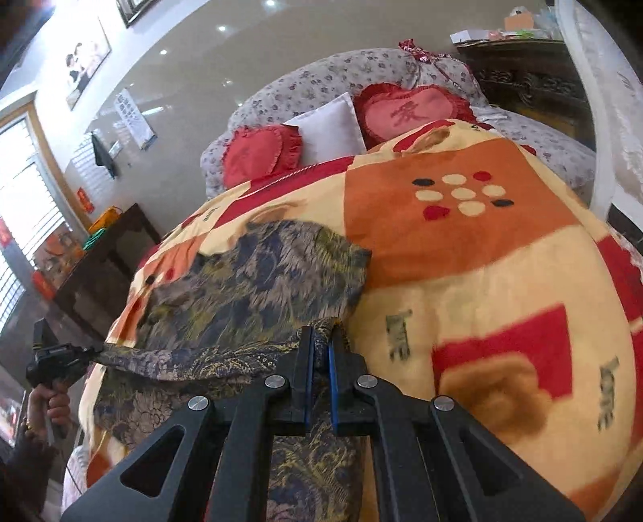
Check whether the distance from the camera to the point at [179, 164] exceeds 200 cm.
no
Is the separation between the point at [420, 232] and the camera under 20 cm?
no
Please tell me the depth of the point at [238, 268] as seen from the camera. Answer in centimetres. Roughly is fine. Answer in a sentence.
The range from the camera to the point at [238, 268] is 37 cm.
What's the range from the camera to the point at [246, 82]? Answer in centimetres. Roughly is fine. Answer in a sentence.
The camera is separated from the point at [246, 82] by 101 cm.
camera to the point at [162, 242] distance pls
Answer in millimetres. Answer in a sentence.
The point at [162, 242] appears at a camera distance of 698 mm.
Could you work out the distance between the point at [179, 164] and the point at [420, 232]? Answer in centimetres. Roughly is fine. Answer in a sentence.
The vector from the point at [179, 164] to the point at [420, 232] has a length of 168 cm.
